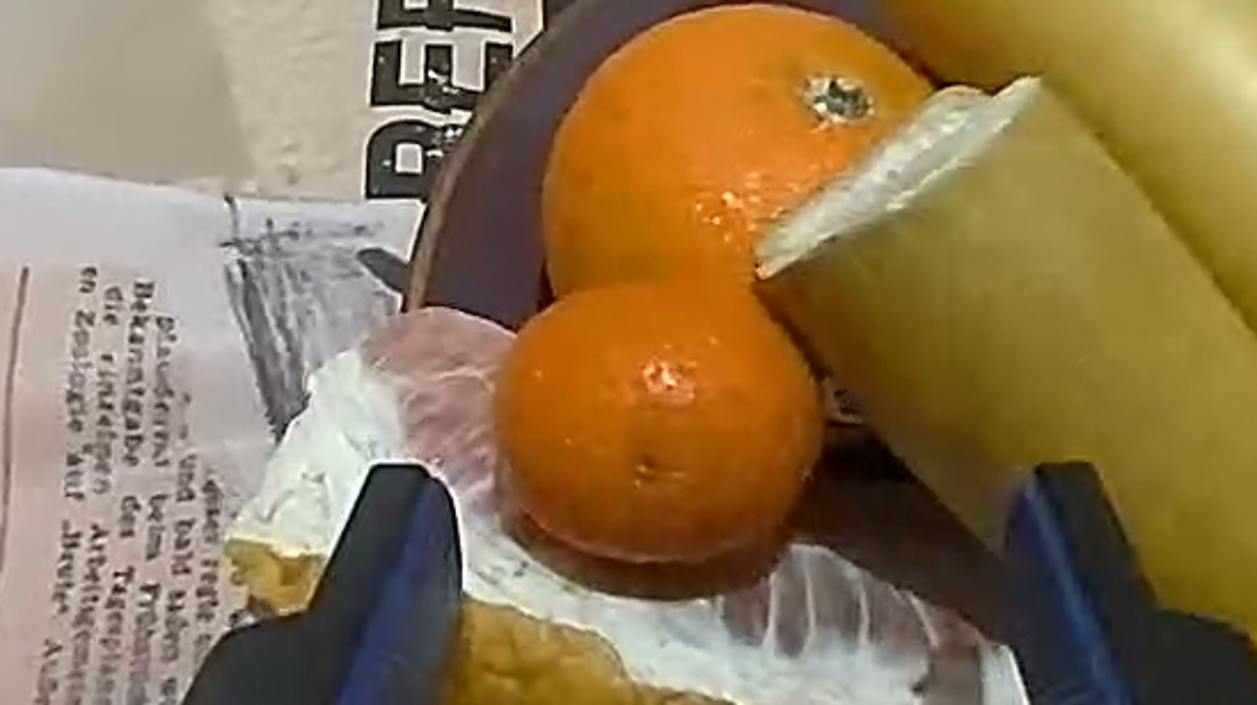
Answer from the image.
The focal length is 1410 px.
Reading the image line by line, starting at the top like a page of text, which of the larger orange near (717, 156) or the small orange near (660, 422) comes later?
the small orange

Cutting away the image from the bottom up, is the small orange near (660, 422) gone before the larger orange near (717, 156)?
yes

